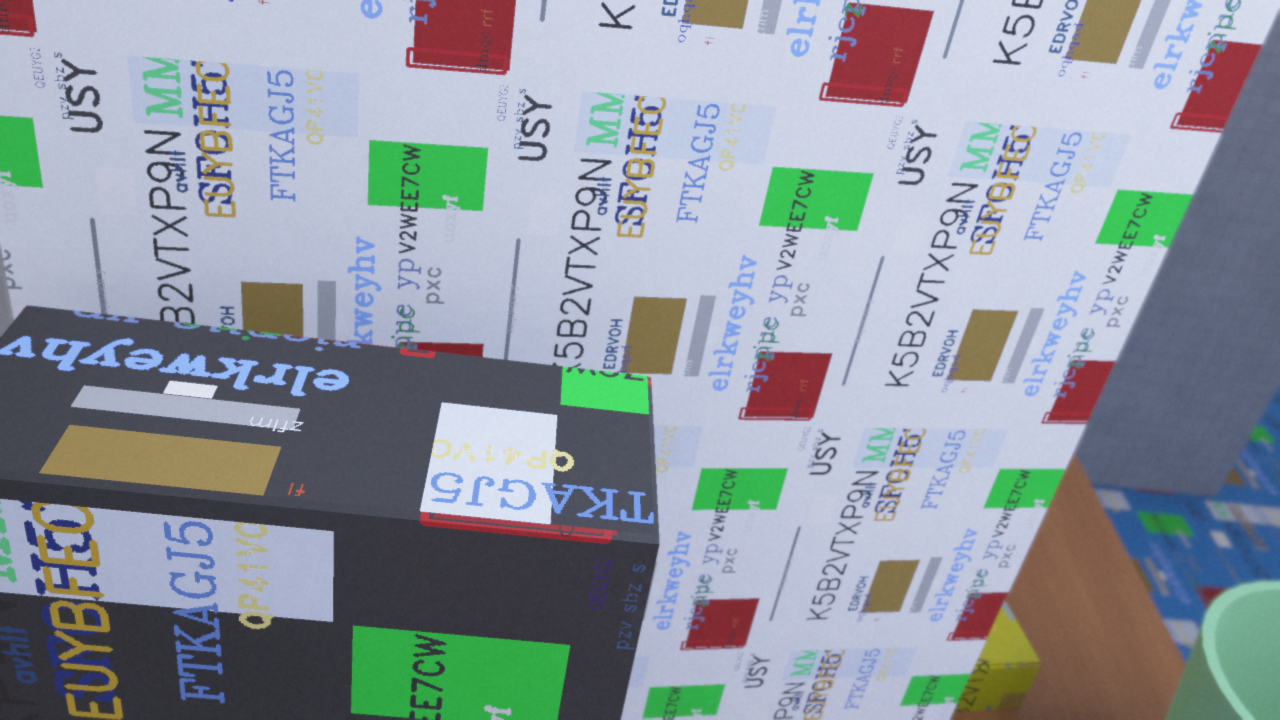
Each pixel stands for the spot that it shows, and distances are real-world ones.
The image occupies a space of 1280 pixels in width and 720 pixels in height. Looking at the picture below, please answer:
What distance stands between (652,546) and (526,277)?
0.061m

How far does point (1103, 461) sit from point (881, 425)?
58.76 inches

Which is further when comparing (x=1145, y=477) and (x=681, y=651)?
(x=1145, y=477)

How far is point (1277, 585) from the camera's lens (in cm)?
31.4

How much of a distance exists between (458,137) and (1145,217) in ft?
0.395

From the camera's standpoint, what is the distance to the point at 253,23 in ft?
0.519

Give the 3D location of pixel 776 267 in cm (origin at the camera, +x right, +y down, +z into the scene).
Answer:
(2.3, -1.6, 19.7)

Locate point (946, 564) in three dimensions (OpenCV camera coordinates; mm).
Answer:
(66, 44, 249)

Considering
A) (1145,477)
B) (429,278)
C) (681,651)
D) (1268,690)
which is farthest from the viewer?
(1145,477)

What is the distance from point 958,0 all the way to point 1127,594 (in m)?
0.333

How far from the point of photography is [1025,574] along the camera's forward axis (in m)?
0.442

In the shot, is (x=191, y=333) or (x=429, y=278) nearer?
(x=191, y=333)

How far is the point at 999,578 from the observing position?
0.835 feet

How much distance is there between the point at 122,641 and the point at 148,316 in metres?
0.053

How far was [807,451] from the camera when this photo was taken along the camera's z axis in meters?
0.223

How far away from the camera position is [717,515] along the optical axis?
22.8 centimetres

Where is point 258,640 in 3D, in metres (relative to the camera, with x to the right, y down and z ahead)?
(-0.050, 0.037, 0.152)

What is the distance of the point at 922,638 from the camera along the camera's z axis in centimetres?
26.2

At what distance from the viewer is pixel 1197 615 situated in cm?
142.4

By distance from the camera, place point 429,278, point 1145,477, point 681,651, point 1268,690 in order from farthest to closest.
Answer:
point 1145,477, point 1268,690, point 681,651, point 429,278

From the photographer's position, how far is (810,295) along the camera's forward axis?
20.1 centimetres

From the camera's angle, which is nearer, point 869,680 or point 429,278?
point 429,278

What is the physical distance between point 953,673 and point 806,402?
0.096 meters
